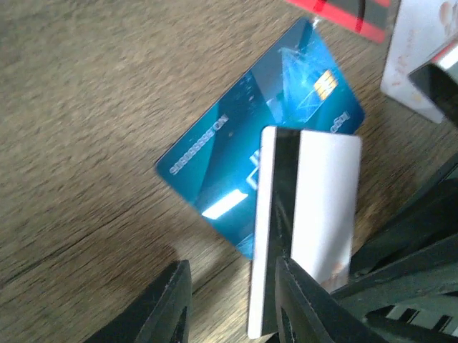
the blue card at column 295, row 88 ahead of fingertips along the gripper's pointing direction - 4 cm
wrist cam up-down from the tool axis to the blue card at column 295, row 88 - Up: 6 cm
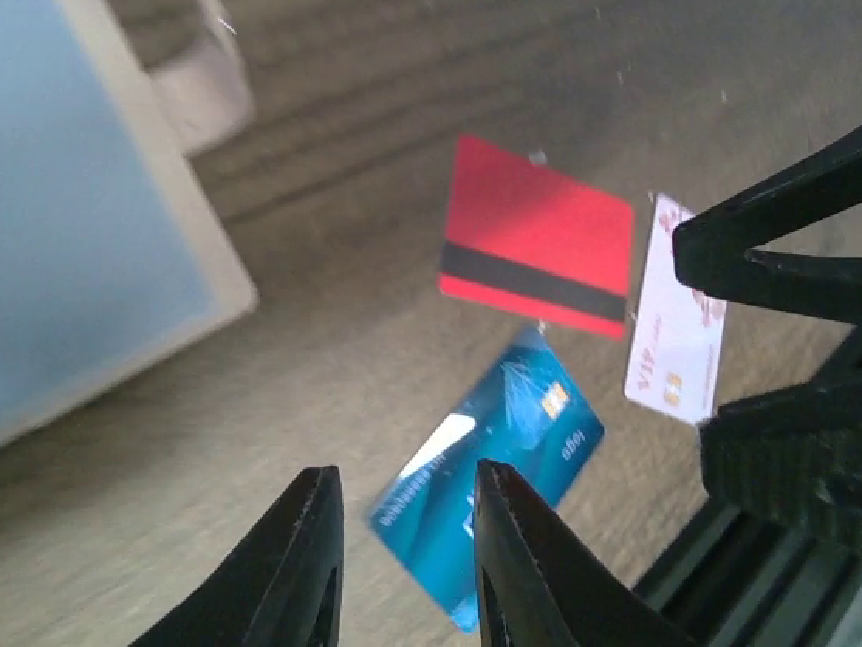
the red card at column 539, row 245 ahead of fingertips along the gripper's pointing direction - 13 cm
